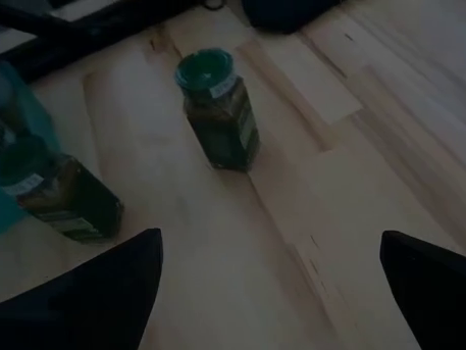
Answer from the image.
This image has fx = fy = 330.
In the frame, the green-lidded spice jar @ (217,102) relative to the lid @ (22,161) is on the right.
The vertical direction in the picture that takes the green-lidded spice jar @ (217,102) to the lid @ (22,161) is down.
